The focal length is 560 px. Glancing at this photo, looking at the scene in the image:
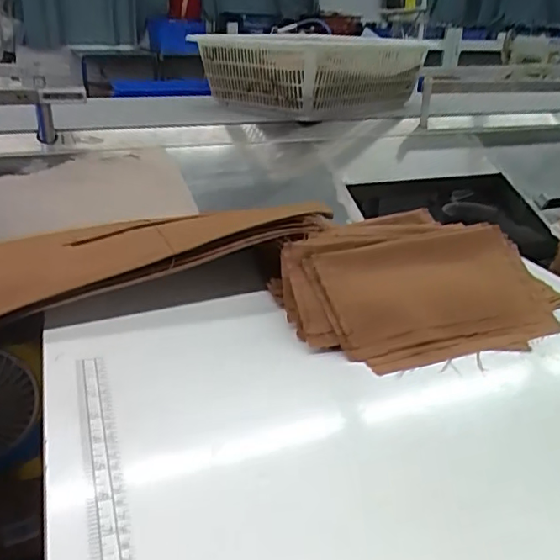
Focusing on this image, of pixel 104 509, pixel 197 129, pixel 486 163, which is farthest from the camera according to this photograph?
pixel 486 163

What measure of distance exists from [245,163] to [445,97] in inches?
19.51

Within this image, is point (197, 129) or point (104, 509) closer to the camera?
point (104, 509)

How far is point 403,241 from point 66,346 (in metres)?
0.32

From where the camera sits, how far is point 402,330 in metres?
0.47

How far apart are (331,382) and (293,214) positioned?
182 millimetres

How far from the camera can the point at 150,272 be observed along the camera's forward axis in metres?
0.52

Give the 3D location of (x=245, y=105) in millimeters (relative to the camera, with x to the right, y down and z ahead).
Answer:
(-66, -329, 1055)

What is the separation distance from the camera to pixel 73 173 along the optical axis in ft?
2.80

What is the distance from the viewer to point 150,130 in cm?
94.8

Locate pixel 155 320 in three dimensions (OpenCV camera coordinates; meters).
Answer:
(-0.115, 0.037, 0.514)

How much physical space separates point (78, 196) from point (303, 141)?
402mm

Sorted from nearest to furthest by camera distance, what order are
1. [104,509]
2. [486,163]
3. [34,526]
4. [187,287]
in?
[104,509] < [187,287] < [34,526] < [486,163]

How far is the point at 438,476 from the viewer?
0.53m

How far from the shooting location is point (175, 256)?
1.712ft

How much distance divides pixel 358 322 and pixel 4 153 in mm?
652

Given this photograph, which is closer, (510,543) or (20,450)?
(510,543)

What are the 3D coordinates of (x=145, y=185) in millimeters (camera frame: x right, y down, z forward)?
(-211, -148, 875)

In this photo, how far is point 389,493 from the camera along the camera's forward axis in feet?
1.79

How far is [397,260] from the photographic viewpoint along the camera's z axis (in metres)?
0.53

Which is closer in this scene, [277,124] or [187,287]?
[187,287]

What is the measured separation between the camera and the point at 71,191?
868 millimetres

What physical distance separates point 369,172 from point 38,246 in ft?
2.26
